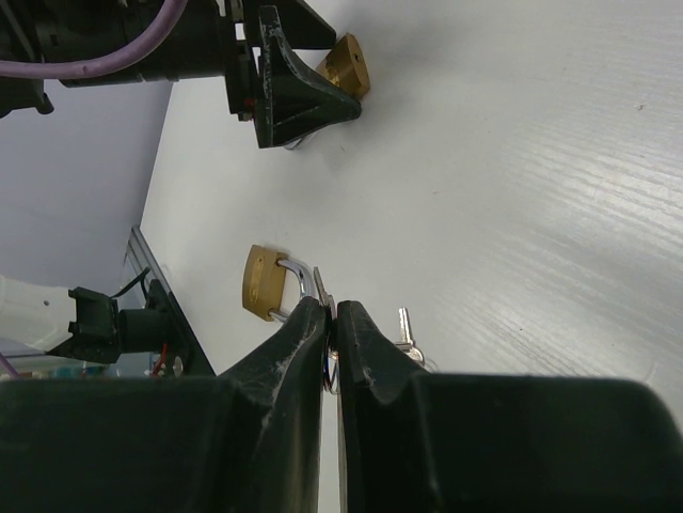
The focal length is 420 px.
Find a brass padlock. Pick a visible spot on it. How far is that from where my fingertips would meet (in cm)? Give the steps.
Where the fingertips would meet: pixel (331, 306), depth ≈ 14.9 cm
Brass padlock: pixel (264, 277), depth ≈ 39.7 cm
Forward = object depth − fingertip depth = 39.7 − 14.9 = 24.8 cm
Right of the fingertips ≈ -6.8 cm
Down from the fingertips ≈ 0.4 cm
Straight-line distance = √(forward² + right² + down²) = √(24.8² + (-6.8)² + 0.4²) = 25.7 cm
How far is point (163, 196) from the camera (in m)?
0.694
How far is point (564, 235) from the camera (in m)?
0.210
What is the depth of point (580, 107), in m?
0.210
